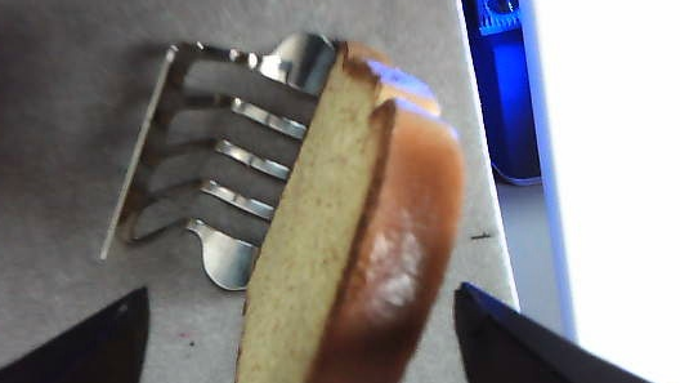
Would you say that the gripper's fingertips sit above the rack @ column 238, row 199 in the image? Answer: No.
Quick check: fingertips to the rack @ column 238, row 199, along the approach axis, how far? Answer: About 12.4 cm.
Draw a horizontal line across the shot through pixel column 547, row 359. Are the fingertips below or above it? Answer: The fingertips appear above pixel column 547, row 359 in the shot.
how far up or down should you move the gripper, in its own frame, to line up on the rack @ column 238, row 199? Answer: It's 2.3 cm down.
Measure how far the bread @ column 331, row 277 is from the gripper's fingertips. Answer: About 2.7 cm straight-line.
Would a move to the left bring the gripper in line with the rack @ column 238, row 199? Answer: Yes.
